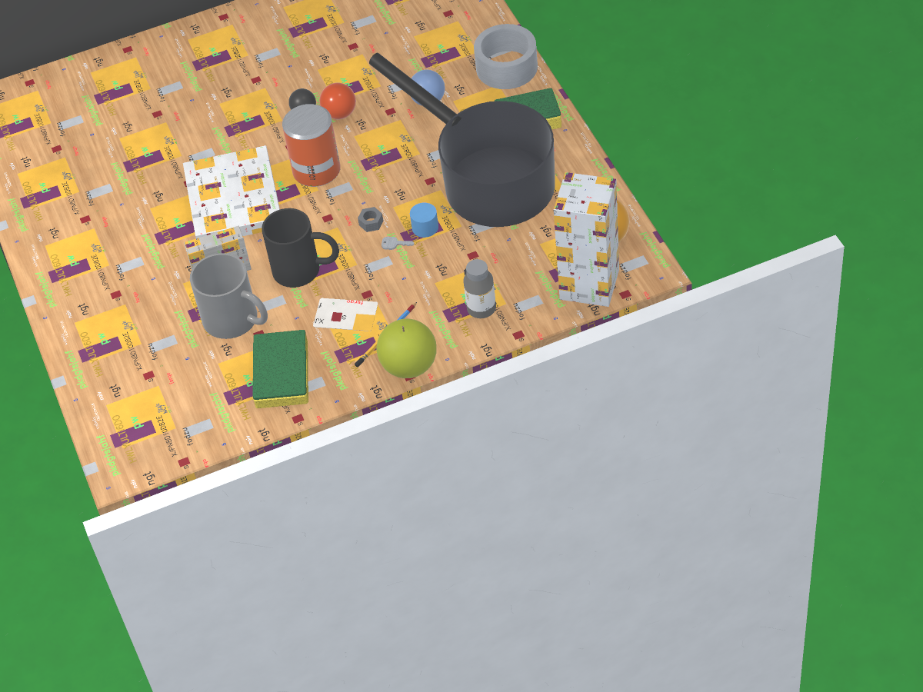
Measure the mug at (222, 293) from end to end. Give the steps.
True span ≈ 12.1 cm
Opposite edges: (205, 257), (242, 334)
Span in the image = sqrt((242 - 205)^2 + (334 - 257)^2) = 85 px
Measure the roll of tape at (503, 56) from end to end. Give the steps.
True span ≈ 9.5 cm
Opposite edges: (475, 59), (536, 53)
Span in the image = sqrt((536 - 475)^2 + (59 - 53)^2) = 61 px
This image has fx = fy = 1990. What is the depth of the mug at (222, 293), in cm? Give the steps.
Distance from the camera = focal length * true span / span in the image = 1990 * 12.1 / 85 = 283.3 cm
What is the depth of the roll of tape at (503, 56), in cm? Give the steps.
Distance from the camera = focal length * true span / span in the image = 1990 * 9.5 / 61 = 309.9 cm
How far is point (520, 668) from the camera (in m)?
2.709
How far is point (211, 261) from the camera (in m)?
2.838
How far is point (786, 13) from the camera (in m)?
4.394
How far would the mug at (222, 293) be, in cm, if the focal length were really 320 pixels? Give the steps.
Distance from the camera = focal length * true span / span in the image = 320 * 12.1 / 85 = 45.6 cm
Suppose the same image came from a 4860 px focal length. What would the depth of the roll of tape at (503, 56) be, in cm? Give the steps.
Distance from the camera = focal length * true span / span in the image = 4860 * 9.5 / 61 = 756.9 cm
